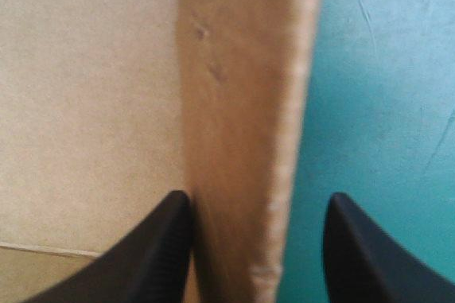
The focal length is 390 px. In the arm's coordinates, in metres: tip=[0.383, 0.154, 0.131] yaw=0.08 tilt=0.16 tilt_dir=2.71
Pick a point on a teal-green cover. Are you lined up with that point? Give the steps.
Teal-green cover: pixel (406, 134)
Spot straight below the gripper: (271, 163)
Offset right in the image ~ 0.052 m
Offset up in the image ~ 0.016 m
Image right, in the arm's axes = (cos(yaw), sin(yaw)) = (cos(0.08), sin(0.08)) = (0.997, 0.080)
Image up, in the arm's axes = (-sin(yaw), cos(yaw)) = (-0.080, 0.997)
Move = offset right * image right + offset up * image up = 0.052 * (0.997, 0.080) + 0.016 * (-0.080, 0.997) = (0.051, 0.020) m
Target = tip + move = (0.383, 0.154) + (0.051, 0.020) = (0.434, 0.174) m
Distance to move = sqrt(0.051**2 + 0.020**2) = 0.055 m
Lined up (within 0.02 m)? 0.055 >= 0.02, so no
